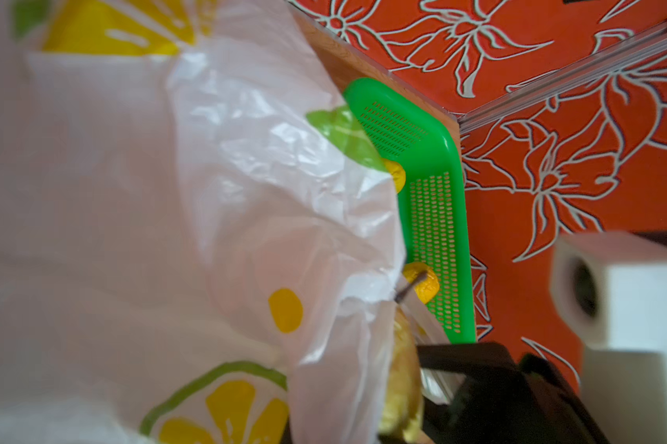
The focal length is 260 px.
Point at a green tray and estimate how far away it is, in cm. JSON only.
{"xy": [410, 139], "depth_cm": 43.5}
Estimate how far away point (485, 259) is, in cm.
65.9
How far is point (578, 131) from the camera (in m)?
0.540
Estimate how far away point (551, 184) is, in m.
0.567
